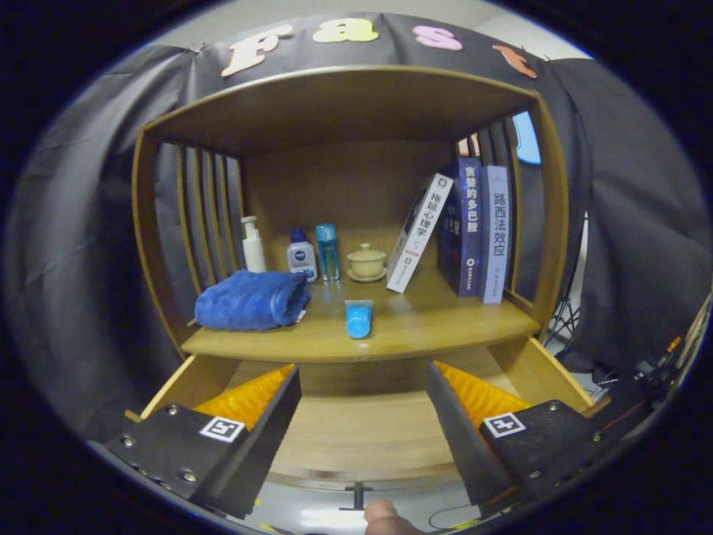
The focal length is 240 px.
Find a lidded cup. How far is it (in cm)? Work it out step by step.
Location: (368, 263)
Edge pixels: (348, 263), (385, 263)
Apparent size = 385 - 348 = 37 px
Actual size ≈ 7.5 cm
Depth = focal length · actual size / apparent size = 240 · 7.5 / 37 = 48.6 cm
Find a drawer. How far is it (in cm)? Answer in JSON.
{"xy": [359, 438], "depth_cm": 25.5}
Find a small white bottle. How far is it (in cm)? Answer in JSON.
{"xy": [301, 254], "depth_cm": 51.4}
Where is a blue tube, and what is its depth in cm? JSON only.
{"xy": [359, 318], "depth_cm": 30.2}
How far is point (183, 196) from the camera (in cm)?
28.5
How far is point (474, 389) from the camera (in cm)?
10.4
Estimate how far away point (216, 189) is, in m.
0.39
